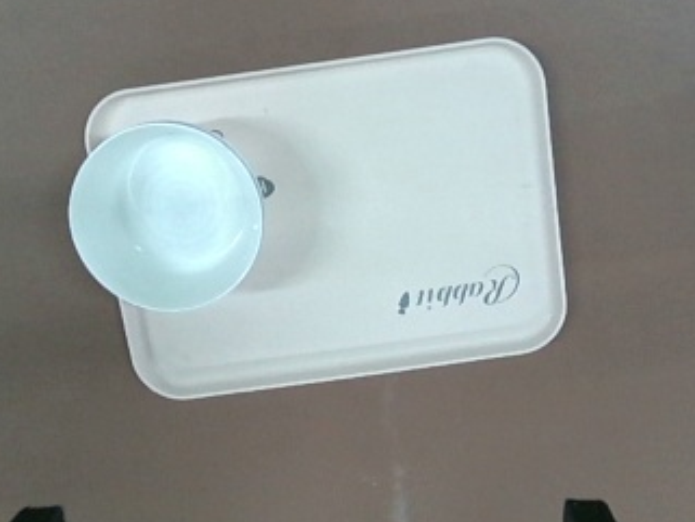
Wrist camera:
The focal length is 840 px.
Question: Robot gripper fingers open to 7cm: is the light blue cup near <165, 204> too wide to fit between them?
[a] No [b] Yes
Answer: b

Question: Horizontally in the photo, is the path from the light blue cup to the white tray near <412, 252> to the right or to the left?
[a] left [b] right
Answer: b

